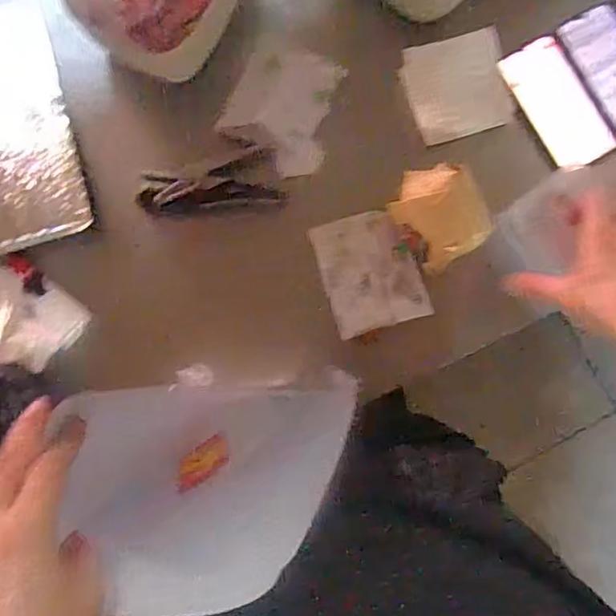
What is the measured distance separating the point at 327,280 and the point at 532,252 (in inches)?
8.84

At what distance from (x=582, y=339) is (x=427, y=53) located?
0.37m

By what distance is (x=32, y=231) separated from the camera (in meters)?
0.65

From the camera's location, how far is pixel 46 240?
0.65 metres

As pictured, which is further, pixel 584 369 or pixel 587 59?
pixel 587 59

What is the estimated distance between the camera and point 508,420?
0.53 meters

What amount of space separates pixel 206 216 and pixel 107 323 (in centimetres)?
17.2

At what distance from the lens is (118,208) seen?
2.157ft

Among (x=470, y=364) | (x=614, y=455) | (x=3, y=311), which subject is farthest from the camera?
(x=3, y=311)

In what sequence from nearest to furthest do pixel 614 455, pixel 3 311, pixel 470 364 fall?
pixel 614 455 → pixel 470 364 → pixel 3 311

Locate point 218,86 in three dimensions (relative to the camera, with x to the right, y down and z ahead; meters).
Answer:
(-0.104, -0.259, 0.666)

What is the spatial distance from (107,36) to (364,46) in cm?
29.4

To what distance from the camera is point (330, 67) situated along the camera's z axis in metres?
0.69

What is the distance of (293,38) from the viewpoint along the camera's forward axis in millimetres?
679

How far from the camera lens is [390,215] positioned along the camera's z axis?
25.03 inches

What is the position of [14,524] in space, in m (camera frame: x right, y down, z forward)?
(-0.162, 0.119, 0.315)

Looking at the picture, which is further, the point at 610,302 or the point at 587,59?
the point at 587,59

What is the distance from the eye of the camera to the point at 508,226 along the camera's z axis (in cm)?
65.1

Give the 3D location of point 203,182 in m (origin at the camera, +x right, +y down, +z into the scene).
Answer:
(-0.120, -0.144, 0.656)

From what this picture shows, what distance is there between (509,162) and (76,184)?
0.51 m

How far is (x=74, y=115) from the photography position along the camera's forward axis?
0.67m

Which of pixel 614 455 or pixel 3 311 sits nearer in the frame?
pixel 614 455

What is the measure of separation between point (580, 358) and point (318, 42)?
18.36 inches
